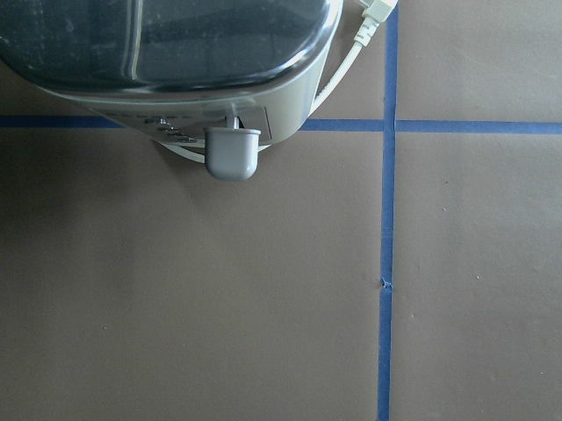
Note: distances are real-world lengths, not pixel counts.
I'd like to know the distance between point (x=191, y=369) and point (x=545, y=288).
About 30.9 centimetres
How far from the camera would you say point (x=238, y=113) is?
About 20.2 centimetres
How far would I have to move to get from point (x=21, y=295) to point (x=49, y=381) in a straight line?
About 7.8 centimetres
